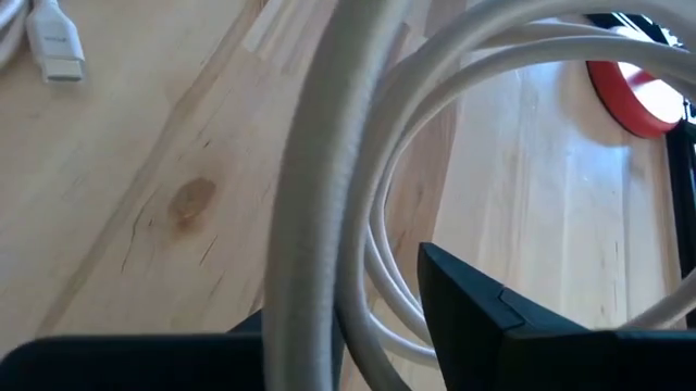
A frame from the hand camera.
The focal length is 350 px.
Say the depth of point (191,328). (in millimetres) Approximately 177 millimetres
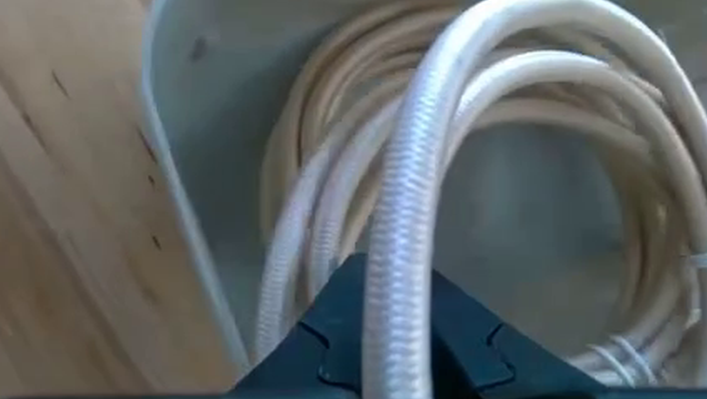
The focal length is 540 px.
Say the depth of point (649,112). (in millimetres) Approximately 141 millimetres
